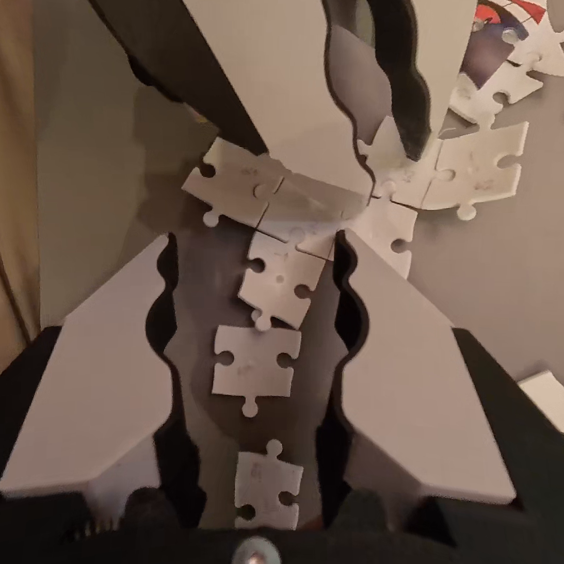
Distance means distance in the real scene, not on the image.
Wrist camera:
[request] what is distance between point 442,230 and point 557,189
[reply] 43 millimetres.
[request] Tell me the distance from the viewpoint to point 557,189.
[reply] 157 millimetres.
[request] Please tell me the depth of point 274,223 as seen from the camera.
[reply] 156 millimetres.
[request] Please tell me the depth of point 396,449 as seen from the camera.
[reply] 69 millimetres.
